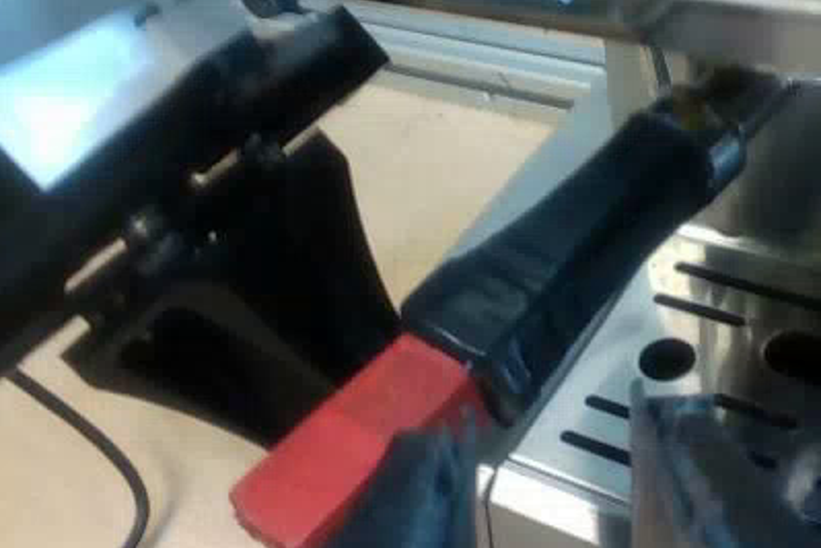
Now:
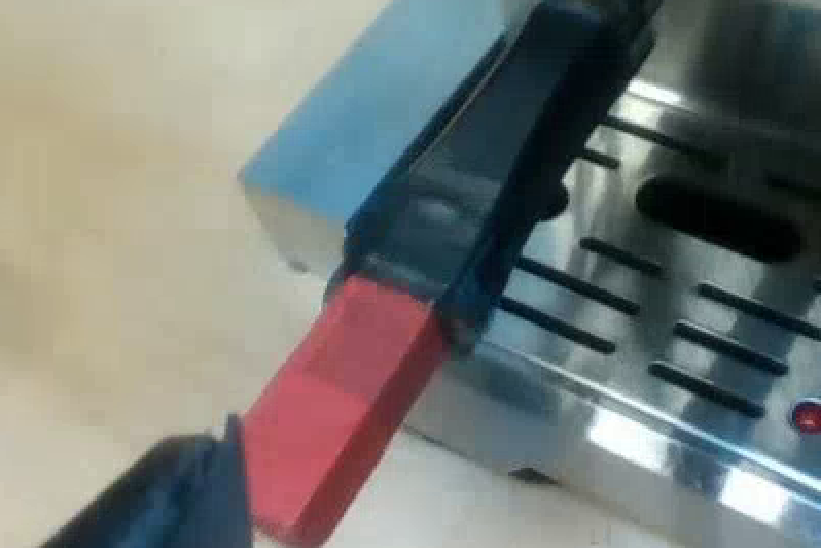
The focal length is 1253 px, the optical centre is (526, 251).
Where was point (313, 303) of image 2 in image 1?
hidden
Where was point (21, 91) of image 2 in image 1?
hidden
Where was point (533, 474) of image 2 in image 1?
out of view
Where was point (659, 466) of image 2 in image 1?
out of view
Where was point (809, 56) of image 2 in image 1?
out of view
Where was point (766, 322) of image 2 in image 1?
out of view
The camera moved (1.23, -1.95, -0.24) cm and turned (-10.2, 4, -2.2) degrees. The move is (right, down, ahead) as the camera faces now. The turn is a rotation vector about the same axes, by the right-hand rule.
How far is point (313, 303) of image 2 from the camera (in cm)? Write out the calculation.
Match in image 1: hidden, so can't triangulate
Depth: about 47.9 cm
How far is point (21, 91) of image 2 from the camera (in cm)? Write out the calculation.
Match in image 1: hidden, so can't triangulate
Depth: about 58.2 cm
